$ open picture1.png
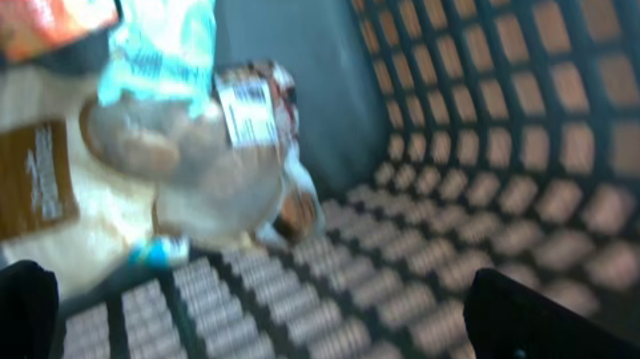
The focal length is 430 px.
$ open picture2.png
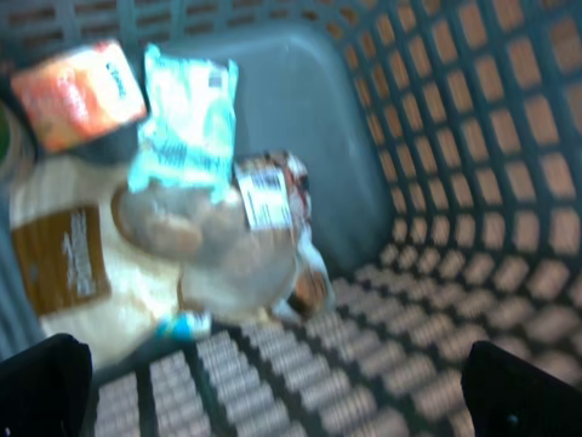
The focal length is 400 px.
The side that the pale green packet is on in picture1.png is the left.
